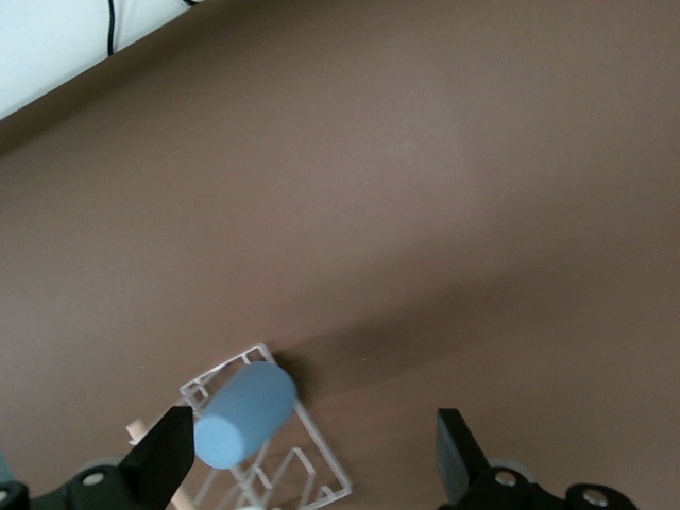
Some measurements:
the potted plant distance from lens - no potted plant in this image
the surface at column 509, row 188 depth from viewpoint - 44.1 cm
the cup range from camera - 39.0 cm
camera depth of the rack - 52.5 cm
